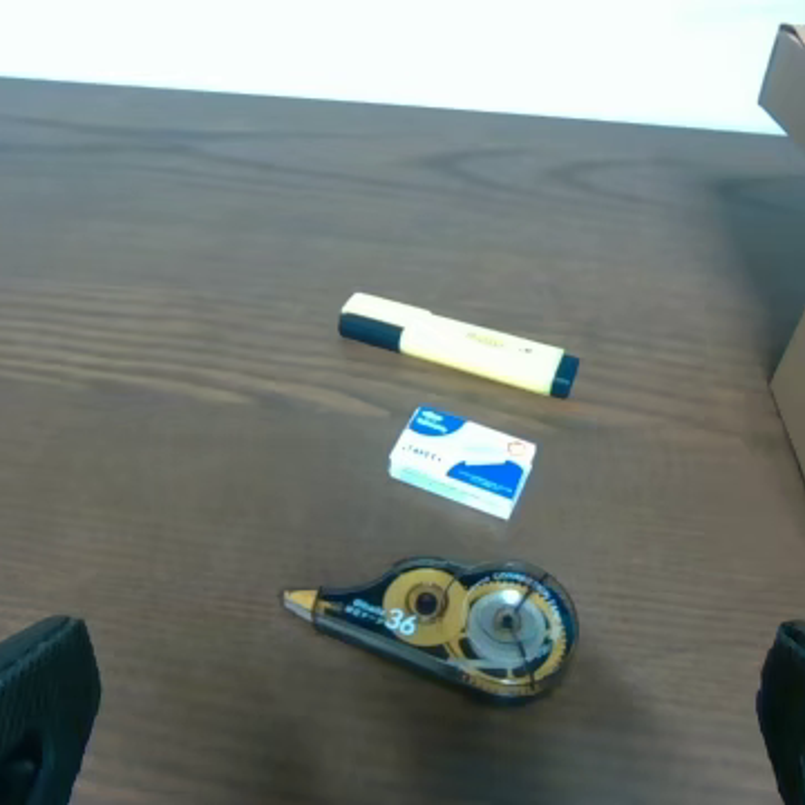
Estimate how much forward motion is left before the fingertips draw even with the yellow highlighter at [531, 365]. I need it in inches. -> 9.4in
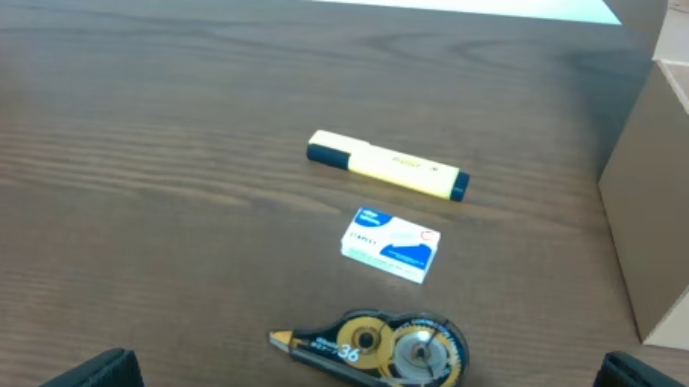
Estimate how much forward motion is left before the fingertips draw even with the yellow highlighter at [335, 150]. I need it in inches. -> 10.3in
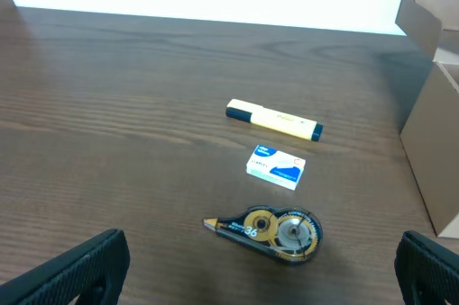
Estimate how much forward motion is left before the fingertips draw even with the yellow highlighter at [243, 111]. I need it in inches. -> 10.3in
